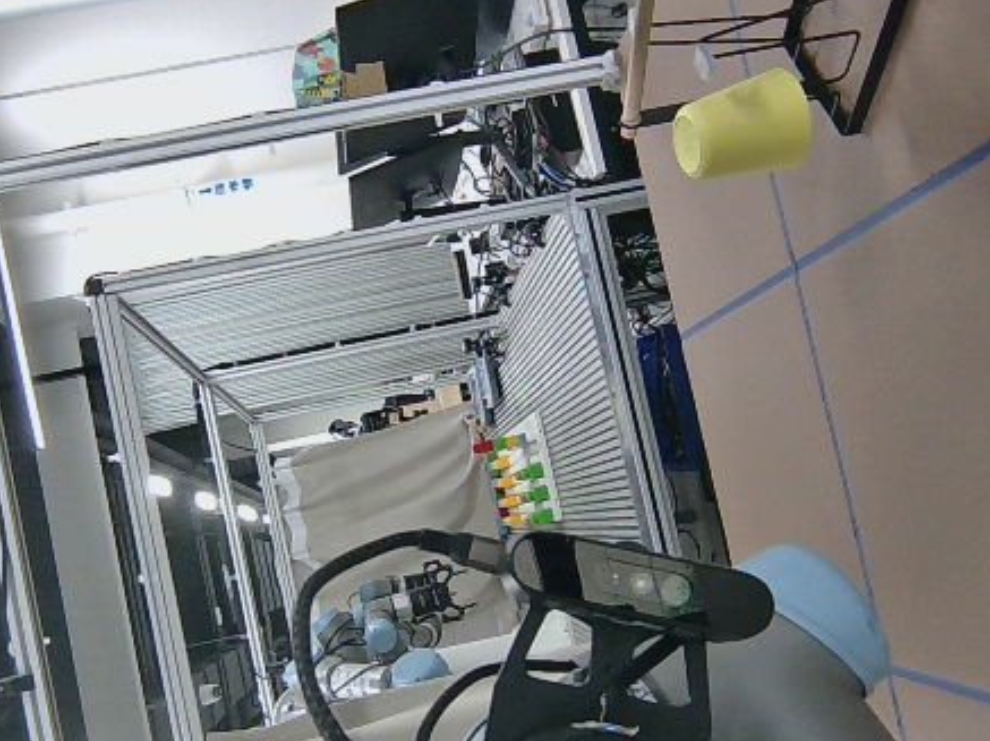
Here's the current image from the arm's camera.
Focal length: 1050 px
From this photo, how wide is the yellow cup at column 746, row 128? Answer in millimetres.
64 millimeters
If I'm looking through this camera, how far away is the yellow cup at column 746, row 128? Answer in millimetres.
780 millimeters
wondering how long the yellow cup at column 746, row 128 is
Answer in millimetres.
99 millimeters
